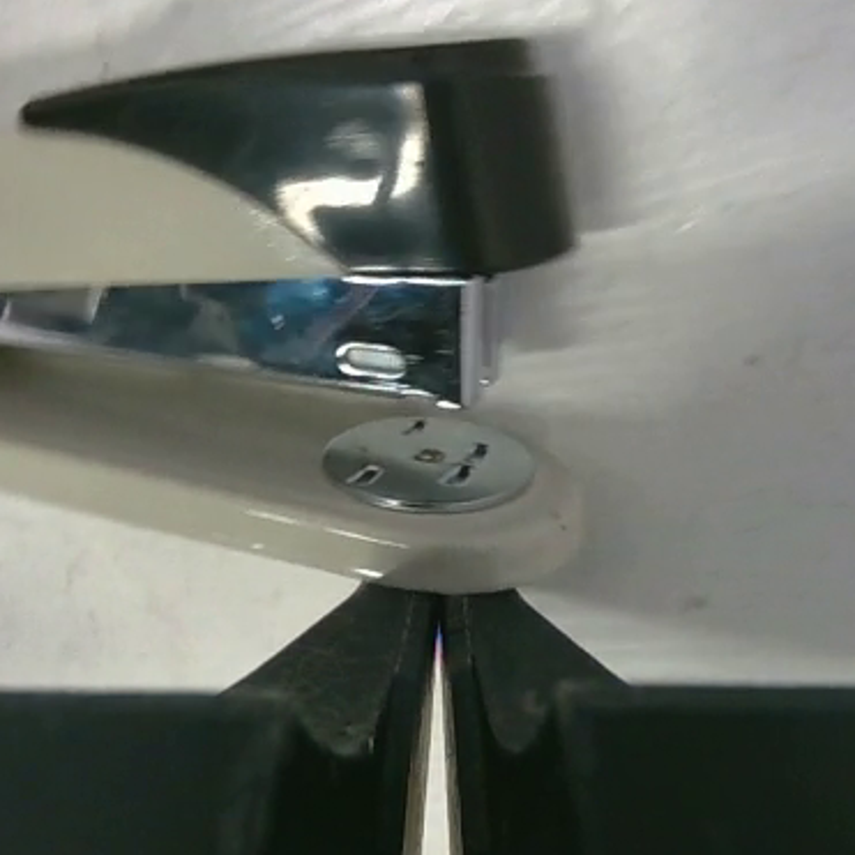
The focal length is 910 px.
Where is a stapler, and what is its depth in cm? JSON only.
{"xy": [187, 305], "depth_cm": 11.7}
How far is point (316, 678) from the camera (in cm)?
8.2
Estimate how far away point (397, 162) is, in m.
0.096
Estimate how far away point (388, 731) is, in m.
0.073
